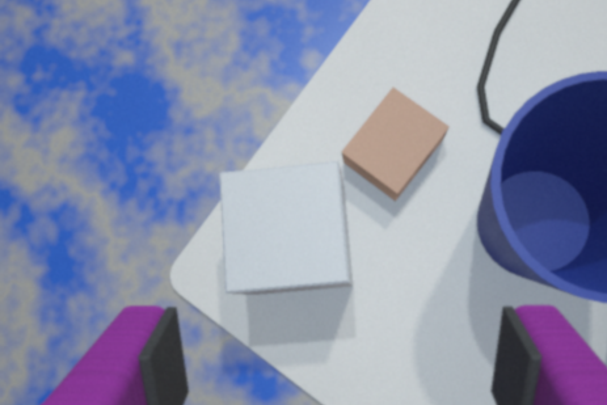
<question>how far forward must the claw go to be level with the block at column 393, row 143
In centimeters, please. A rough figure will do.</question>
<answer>14</answer>
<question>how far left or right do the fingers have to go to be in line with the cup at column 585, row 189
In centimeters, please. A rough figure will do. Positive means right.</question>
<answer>11</answer>
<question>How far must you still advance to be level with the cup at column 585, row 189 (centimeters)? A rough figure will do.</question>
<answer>14</answer>
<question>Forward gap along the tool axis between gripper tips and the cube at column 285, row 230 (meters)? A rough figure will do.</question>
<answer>0.10</answer>
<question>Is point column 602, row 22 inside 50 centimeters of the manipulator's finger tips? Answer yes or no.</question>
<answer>Yes.</answer>
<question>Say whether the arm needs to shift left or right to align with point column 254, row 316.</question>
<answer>left</answer>
